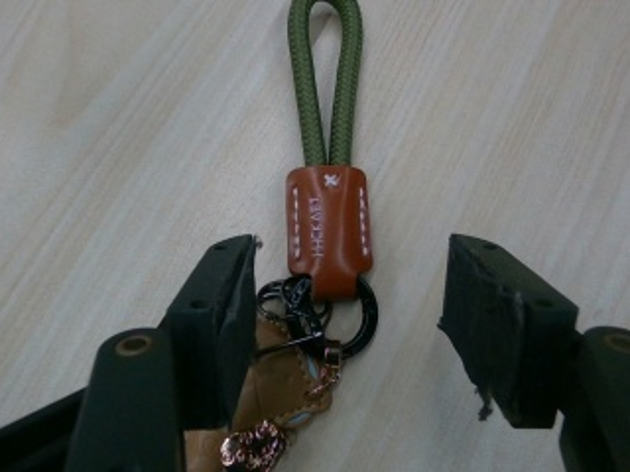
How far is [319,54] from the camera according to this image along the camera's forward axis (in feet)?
0.475

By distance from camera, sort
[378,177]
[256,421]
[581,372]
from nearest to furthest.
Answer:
[581,372]
[256,421]
[378,177]

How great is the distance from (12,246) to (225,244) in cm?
8.6

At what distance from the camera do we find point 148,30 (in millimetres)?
148

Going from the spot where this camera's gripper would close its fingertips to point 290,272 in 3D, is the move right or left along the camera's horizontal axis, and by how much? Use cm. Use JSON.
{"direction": "left", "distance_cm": 1.8}

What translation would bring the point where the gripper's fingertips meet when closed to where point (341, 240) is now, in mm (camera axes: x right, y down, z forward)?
(-3, -5, 7)

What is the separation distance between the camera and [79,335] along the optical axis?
0.127 metres

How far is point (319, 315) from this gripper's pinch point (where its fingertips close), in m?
0.020

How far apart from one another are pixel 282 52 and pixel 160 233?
0.074m

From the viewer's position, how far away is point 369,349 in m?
0.126

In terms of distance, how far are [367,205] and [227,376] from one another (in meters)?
0.069

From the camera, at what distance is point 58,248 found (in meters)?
0.133

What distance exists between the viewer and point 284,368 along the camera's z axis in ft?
0.389

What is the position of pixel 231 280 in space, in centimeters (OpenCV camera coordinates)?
(-1.6, 0.8, 8.0)

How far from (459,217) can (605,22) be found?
0.294 ft

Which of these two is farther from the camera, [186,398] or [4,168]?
[4,168]

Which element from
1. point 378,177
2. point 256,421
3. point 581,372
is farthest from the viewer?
point 378,177

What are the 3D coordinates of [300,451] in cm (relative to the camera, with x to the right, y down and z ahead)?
(-0.4, 6.1, 12.0)

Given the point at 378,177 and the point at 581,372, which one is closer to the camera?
the point at 581,372

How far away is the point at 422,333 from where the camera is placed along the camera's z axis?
127 mm

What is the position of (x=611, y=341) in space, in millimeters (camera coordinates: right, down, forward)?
(45, 16, 65)

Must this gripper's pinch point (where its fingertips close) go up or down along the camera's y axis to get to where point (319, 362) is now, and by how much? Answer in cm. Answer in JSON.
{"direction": "down", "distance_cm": 2.9}

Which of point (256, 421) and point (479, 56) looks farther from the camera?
point (479, 56)

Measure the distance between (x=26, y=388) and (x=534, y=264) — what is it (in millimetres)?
157

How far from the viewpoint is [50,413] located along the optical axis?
61 millimetres

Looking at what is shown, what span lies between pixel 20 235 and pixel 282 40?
107 millimetres

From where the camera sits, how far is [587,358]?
0.206 ft
